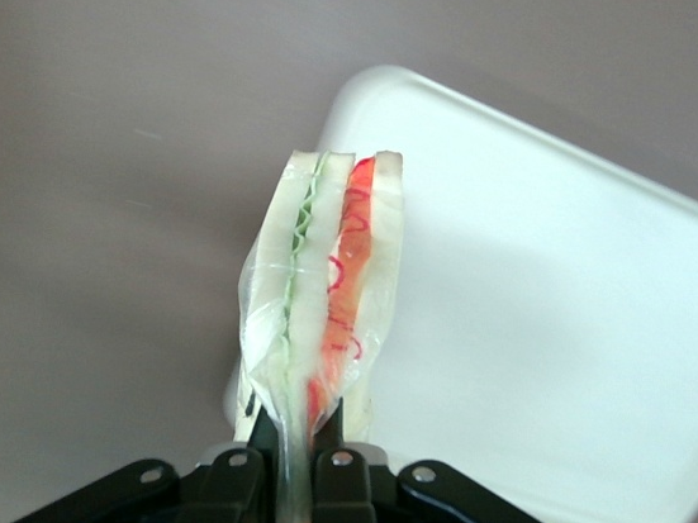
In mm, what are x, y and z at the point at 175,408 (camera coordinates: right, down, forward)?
(-122, 103, 343)

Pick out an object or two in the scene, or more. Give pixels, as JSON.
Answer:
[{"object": "clear-wrapped sandwich", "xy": [323, 289]}]

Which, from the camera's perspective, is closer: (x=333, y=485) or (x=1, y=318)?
(x=333, y=485)

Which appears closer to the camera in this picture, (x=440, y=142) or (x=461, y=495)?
(x=461, y=495)

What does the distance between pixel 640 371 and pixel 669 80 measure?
0.200 meters

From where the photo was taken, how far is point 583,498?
0.389 metres

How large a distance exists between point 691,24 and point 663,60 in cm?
2.3

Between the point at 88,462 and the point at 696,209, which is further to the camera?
the point at 88,462

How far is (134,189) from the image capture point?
0.977 ft

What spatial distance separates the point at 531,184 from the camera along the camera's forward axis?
31.3 cm

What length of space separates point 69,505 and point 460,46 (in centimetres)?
28.6

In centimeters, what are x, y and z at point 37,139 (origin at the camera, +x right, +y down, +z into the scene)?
(-18.3, -7.2, 28.5)

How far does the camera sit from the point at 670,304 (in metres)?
0.345

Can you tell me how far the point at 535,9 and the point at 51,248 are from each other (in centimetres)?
32.6

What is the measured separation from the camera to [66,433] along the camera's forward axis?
34.2 cm

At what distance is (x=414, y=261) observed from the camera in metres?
0.322

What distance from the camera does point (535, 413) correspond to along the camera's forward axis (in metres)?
0.362

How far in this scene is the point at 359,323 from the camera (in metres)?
0.153
